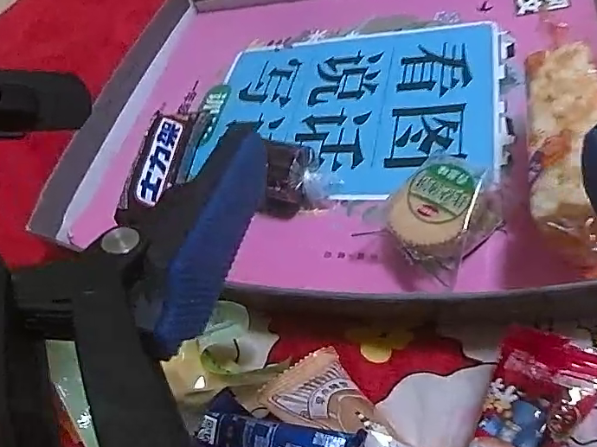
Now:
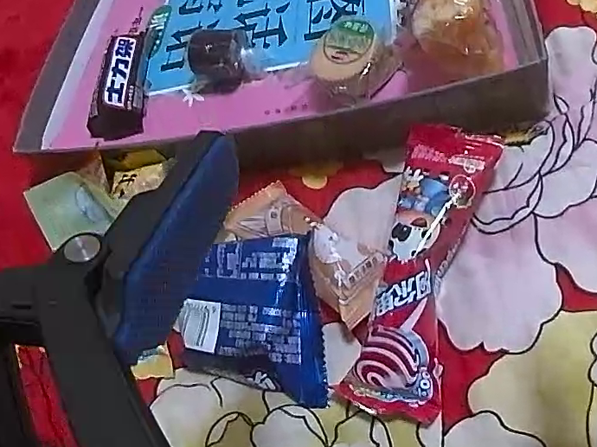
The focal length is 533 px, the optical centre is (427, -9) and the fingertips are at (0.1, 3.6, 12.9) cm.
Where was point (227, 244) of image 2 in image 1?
[258, 423]
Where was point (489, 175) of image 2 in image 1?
out of view
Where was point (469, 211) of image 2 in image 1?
[565, 437]
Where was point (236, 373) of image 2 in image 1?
out of view
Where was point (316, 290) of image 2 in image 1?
out of view
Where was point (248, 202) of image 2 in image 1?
[292, 372]
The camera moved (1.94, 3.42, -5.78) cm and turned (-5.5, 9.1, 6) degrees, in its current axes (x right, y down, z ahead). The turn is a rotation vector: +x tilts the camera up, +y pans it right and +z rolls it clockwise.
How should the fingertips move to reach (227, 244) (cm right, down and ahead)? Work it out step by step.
Same point in image 1: (258, 423)
Lens distortion: too large to triangulate
Depth ~ 18.7 cm
Right of the camera ~ -8.1 cm
Down from the camera ~ 10.2 cm
From the fingertips = (right, down, depth) - fingertips = (-8.1, 10.2, 18.7) - (0.1, 3.6, 12.9) = (-8.2, 6.6, 5.8) cm
Between the fingers? no
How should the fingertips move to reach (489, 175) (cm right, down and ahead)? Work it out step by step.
Same point in image 1: out of view, so can't triangulate
Depth ~ 19.7 cm
Right of the camera ~ 2.4 cm
Down from the camera ~ 7.1 cm
From the fingertips = (right, down, depth) - fingertips = (2.4, 7.1, 19.7) - (0.1, 3.6, 12.9) = (2.3, 3.5, 6.8) cm
Between the fingers? no
